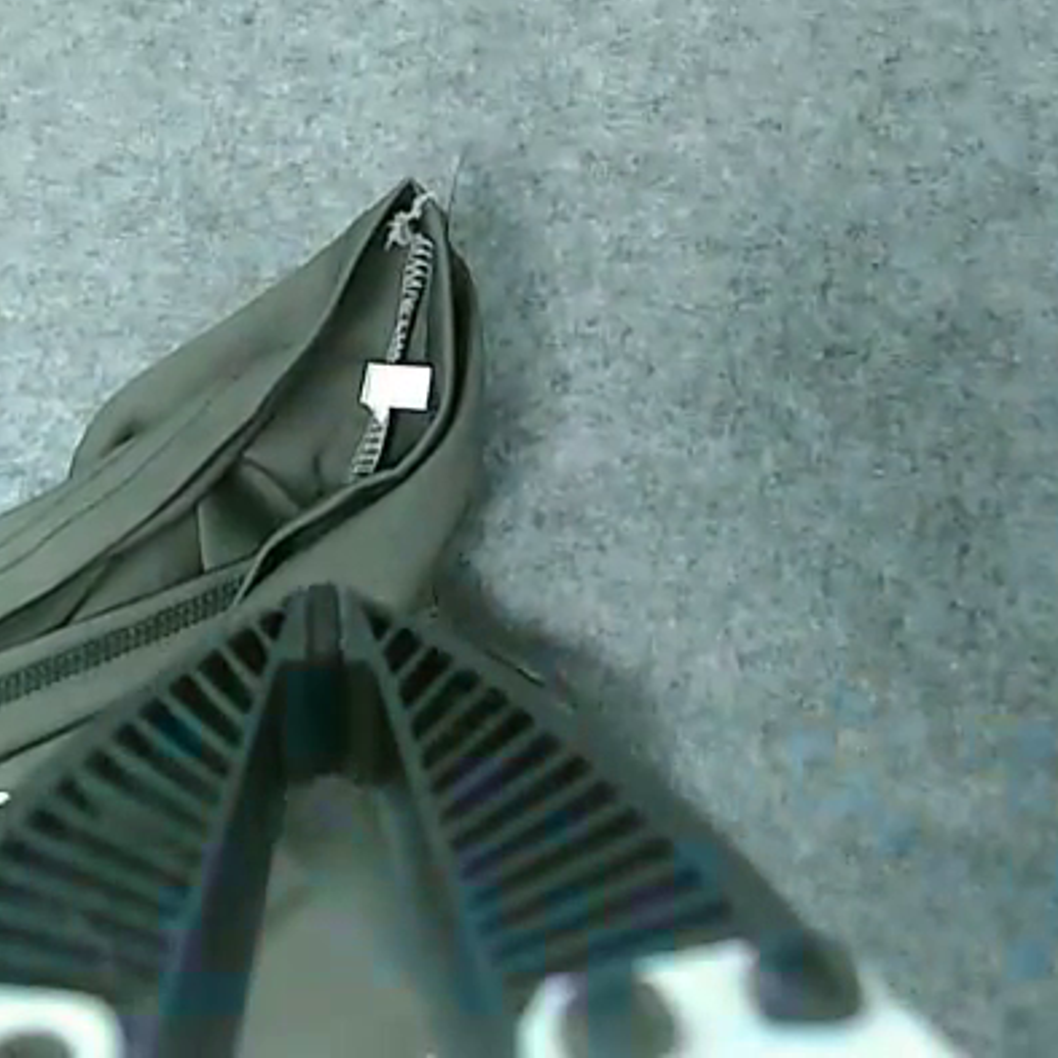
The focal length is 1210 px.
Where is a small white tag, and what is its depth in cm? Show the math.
Location: (390, 385)
Edges: (361, 392), (430, 392)
Size in the image = 430 − 361 = 69 px
Physical size ≈ 1.8 cm
Distance from the camera = focal length × physical size / size in the image = 1210 × 1.8 / 69 = 31.6 cm
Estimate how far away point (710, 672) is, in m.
0.308
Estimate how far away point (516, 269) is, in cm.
33.8
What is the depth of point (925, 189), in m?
0.329
